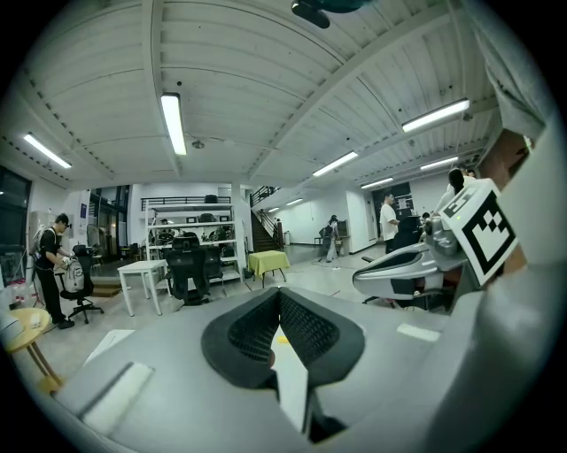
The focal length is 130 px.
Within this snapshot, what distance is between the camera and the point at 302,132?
2.26 m

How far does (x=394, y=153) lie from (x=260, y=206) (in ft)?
18.49

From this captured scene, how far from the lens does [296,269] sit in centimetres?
380.3

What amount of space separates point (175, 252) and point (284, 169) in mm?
3484

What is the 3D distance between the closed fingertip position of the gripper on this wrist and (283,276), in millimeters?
3183

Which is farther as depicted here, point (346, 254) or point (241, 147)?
point (346, 254)

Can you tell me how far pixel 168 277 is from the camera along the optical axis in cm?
145.6

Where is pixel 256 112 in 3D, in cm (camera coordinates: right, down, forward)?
(-34.3, -172.5, 169.6)

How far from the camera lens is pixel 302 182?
4794 mm

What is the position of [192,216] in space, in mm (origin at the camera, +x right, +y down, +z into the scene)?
(-1954, -186, 2739)

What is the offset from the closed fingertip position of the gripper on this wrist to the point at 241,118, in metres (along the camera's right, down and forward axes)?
(-0.601, -1.747, 1.646)

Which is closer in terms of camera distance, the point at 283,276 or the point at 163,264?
the point at 163,264

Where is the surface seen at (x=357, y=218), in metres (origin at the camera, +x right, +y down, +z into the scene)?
(3.193, -0.225, 4.988)

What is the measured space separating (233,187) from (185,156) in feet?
5.01

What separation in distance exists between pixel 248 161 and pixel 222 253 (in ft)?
7.83

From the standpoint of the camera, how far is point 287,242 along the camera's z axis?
682.1 centimetres

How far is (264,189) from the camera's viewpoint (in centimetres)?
631.5

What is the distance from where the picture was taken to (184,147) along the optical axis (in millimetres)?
1675

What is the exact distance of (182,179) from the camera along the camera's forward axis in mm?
3018

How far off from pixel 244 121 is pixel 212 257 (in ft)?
7.84

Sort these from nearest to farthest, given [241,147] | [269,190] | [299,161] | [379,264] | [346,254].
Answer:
[379,264] < [241,147] < [299,161] < [346,254] < [269,190]

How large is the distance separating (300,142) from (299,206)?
4053mm

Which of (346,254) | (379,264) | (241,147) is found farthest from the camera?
(346,254)

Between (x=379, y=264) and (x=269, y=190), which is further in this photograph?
(x=269, y=190)

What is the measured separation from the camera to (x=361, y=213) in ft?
17.10

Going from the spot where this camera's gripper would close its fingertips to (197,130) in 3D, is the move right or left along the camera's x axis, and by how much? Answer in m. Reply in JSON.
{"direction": "left", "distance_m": 1.398}

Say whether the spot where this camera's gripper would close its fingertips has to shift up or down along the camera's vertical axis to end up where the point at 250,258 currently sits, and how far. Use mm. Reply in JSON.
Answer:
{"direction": "down", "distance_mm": 743}
